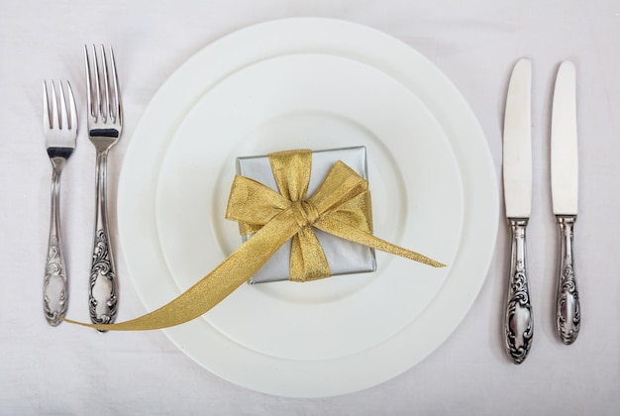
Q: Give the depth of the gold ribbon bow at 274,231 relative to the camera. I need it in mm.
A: 554 mm, roughly.
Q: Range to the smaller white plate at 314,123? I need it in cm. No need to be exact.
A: It's roughly 61 cm from the lens.
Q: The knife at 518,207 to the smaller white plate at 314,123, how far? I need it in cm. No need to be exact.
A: Roughly 18 cm in a straight line.
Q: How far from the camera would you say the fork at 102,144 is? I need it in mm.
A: 611 mm.
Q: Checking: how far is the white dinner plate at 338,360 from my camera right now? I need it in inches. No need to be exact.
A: I'd say 24 in.
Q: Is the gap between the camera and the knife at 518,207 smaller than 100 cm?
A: yes
